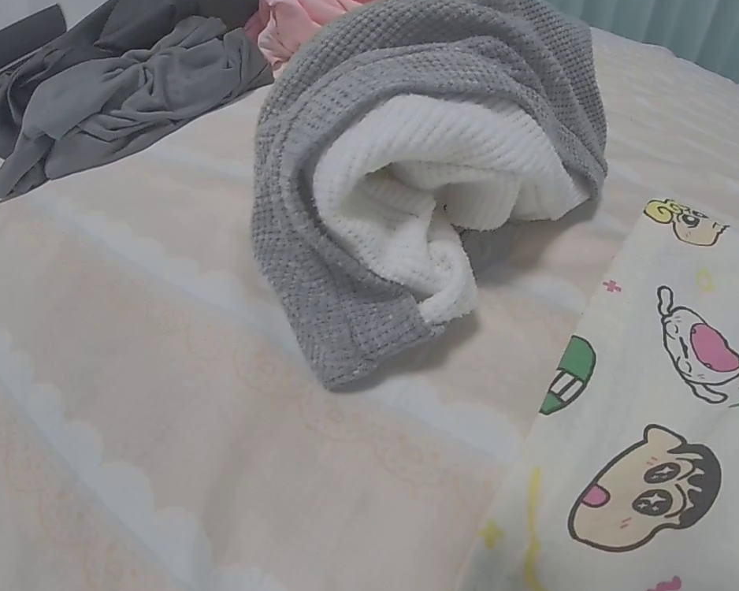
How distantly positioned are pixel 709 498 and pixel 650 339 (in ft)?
0.205

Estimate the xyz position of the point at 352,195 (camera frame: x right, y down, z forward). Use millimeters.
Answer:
(-5, -28, 119)

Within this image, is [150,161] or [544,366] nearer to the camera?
[544,366]

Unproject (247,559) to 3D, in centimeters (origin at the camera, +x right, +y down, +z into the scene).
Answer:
(-3.6, 6.7, 9.4)

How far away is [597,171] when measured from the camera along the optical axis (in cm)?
19.0

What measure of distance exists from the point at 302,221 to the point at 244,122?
23.1 cm

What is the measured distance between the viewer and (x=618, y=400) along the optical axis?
110 mm

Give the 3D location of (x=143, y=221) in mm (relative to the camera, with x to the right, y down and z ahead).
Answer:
(-120, -43, 215)

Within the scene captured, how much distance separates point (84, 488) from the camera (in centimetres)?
11.1

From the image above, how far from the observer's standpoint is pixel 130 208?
228mm

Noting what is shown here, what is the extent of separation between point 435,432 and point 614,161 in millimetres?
253

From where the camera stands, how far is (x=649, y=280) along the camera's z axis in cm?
14.7

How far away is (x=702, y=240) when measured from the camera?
0.160 meters

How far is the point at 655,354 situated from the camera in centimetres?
12.1

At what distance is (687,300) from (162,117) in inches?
14.07

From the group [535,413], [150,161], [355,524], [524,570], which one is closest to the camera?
[524,570]

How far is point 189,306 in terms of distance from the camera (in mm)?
165

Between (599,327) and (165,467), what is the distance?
15.3 cm

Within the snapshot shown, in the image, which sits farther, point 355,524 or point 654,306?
point 654,306

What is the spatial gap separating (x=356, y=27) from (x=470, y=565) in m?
0.181

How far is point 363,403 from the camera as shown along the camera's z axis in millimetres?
129

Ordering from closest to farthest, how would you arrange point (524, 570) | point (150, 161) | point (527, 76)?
point (524, 570), point (527, 76), point (150, 161)

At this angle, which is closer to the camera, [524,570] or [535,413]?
[524,570]
